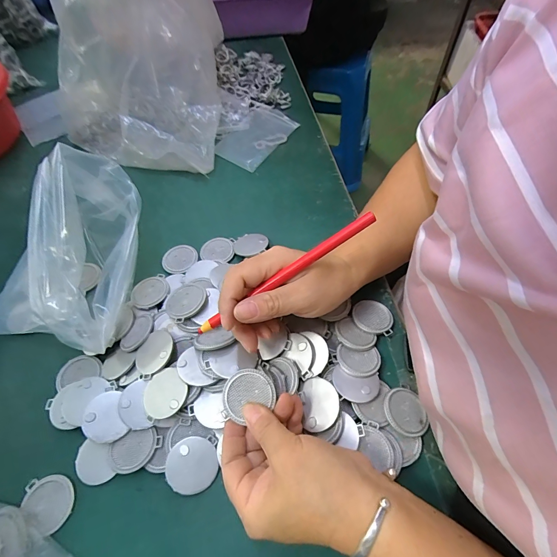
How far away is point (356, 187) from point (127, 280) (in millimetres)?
1248

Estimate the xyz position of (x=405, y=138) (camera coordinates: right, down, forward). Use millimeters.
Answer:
(632, -695, 1550)

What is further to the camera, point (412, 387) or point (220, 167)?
point (220, 167)

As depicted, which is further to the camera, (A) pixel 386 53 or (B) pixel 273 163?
(A) pixel 386 53

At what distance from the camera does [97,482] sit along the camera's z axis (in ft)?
0.849

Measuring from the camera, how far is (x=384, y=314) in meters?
0.312

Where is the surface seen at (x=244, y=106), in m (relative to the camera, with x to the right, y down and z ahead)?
(-0.054, -0.279, 0.519)

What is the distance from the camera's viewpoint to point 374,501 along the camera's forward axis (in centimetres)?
17.6

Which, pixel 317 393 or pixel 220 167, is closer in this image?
pixel 317 393

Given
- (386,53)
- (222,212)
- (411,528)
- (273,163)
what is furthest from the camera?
(386,53)

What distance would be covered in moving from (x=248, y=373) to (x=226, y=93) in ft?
1.623

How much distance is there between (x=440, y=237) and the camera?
0.222 metres

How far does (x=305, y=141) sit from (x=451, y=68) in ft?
4.234

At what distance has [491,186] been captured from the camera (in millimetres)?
170

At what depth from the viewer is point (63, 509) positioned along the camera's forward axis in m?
0.252

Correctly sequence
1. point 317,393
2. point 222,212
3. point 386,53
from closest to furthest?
point 317,393, point 222,212, point 386,53

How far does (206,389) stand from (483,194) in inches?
9.68

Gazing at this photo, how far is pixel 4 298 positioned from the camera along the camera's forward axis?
1.177 ft

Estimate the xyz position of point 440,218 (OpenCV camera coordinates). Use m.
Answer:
(0.112, -0.041, 0.214)

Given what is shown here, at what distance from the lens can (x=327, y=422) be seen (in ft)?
0.804

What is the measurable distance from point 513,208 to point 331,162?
1.057 feet

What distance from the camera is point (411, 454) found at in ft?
0.815

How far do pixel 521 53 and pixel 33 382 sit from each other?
449mm
